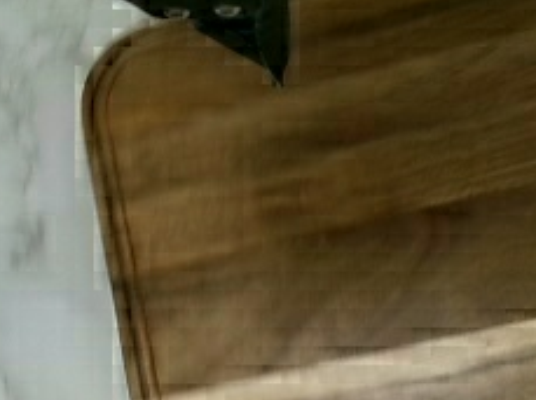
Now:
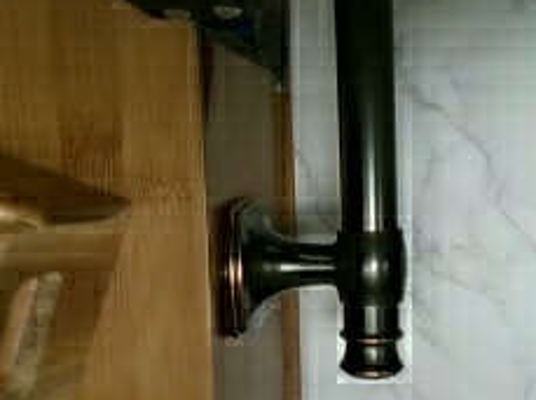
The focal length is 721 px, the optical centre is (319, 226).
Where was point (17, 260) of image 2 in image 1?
out of view
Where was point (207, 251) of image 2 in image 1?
out of view
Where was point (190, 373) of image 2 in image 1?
out of view
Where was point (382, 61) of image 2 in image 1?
out of view
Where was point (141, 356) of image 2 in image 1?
out of view
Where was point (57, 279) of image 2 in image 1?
out of view
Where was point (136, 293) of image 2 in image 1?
out of view
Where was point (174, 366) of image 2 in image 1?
out of view
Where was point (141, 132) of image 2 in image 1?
out of view
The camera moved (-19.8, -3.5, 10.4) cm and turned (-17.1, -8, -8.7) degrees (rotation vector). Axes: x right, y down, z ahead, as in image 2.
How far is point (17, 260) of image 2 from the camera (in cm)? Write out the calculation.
In image 1: out of view, so can't triangulate
Depth by eye ≈ 18.2 cm
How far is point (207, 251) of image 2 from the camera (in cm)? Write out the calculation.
In image 1: out of view, so can't triangulate
Depth by eye ≈ 22.6 cm
